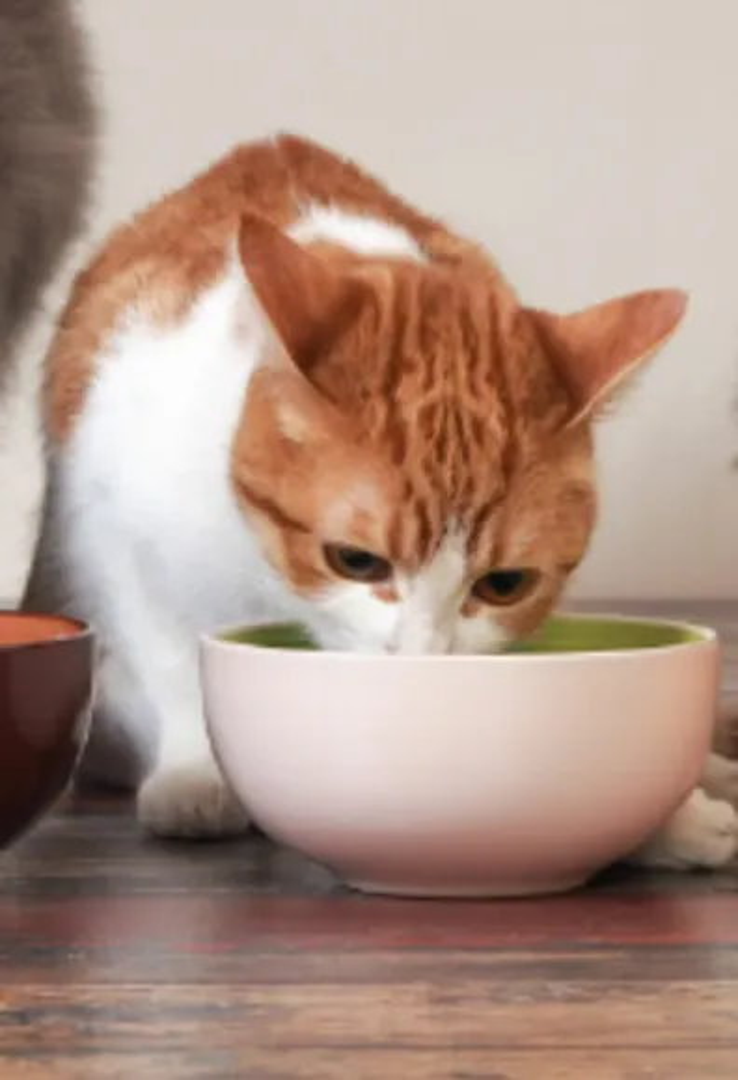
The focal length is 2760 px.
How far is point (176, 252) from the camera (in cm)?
98.5
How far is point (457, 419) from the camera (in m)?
0.829
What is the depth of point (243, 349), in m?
0.918
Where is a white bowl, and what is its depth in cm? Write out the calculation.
Pixel: (466, 751)
Opposite edges: (217, 755), (709, 743)
Apparent span = √((709 − 217)² + (755 − 743)²) = 492 px
True span ≈ 13.8 cm
Depth = focal length × true span / apparent span = 2760 × 13.8 / 492 = 77.4 cm
